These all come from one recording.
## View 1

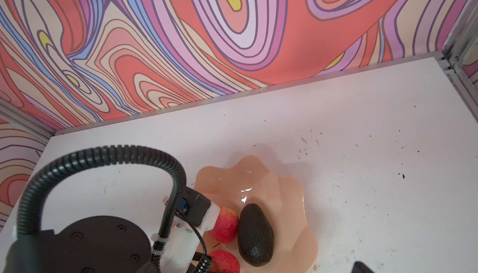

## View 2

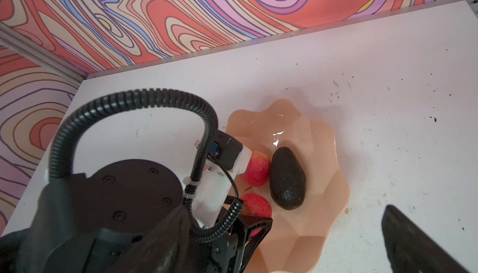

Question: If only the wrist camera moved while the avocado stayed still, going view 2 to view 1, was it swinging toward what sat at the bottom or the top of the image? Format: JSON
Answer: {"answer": "the top"}

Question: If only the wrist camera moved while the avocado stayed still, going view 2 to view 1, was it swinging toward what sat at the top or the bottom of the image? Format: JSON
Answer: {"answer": "the top"}

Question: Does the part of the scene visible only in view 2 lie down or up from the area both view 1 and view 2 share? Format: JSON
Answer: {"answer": "down"}

